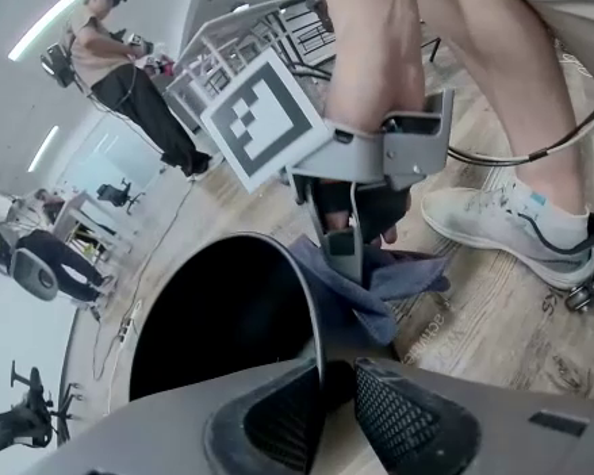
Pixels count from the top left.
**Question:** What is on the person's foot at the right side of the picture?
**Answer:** a sneaker

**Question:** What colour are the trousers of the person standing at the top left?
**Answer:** The trousers are black.

**Question:** what depth is the cloth at (x=383, y=287) at
Roughly is fine.
**Answer:** 17 cm

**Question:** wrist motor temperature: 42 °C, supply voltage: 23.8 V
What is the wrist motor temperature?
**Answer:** The wrist motor temperature is 42 °C.

**Question:** Where along the depth axis is point (x=418, y=286), counting from the camera? Roughly is fine.
**Answer:** 16 cm

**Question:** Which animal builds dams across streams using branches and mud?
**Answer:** a beaver

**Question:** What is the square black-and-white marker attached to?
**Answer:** the grey device on the person's wrist

